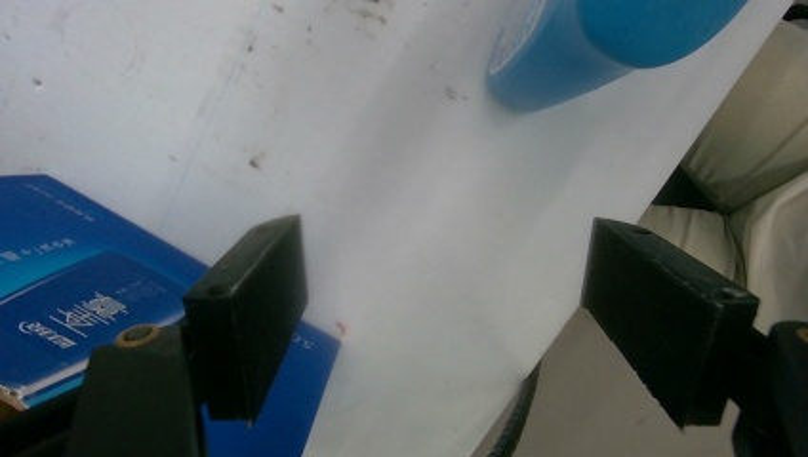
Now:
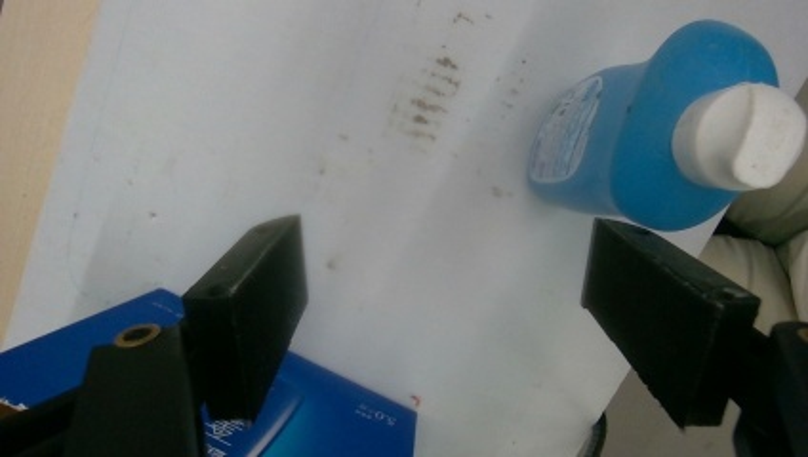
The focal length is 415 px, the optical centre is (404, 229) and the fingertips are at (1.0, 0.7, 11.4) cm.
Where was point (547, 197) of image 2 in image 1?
[506, 95]
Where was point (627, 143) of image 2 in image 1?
out of view
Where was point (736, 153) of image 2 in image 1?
out of view
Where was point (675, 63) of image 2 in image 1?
out of view
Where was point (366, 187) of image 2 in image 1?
[302, 73]
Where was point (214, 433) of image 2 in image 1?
[67, 321]
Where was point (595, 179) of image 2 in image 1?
[561, 20]
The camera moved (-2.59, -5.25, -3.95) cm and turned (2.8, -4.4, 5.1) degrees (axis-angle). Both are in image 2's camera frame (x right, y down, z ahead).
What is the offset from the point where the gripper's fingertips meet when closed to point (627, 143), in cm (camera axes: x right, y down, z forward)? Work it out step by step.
In image 1: out of view, so can't triangulate
Depth by eye ≈ 15.7 cm
Right of the camera = (x - centre x) × depth / focal length = (627 - 404) × 15.7 / 415 = 8.4 cm
Down from the camera = (y - centre y) × depth / focal length = (143 - 229) × 15.7 / 415 = -3.3 cm
Offset = (right, down, depth) - fingertips = (8.4, -3.3, 15.7) - (1.0, 0.7, 11.4) = (7.4, -4.0, 4.3) cm
If I closed now, would that point be between the fingertips? no
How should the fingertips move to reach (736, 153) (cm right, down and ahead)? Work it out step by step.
In image 1: out of view, so can't triangulate
Depth by eye ≈ 11.9 cm
Right of the camera = (x - centre x) × depth / focal length = (736 - 404) × 11.9 / 415 = 9.5 cm
Down from the camera = (y - centre y) × depth / focal length = (153 - 229) × 11.9 / 415 = -2.2 cm
Offset = (right, down, depth) - fingertips = (9.5, -2.2, 11.9) - (1.0, 0.7, 11.4) = (8.5, -2.9, 0.5) cm
If I closed now, would that point be between the fingertips? no
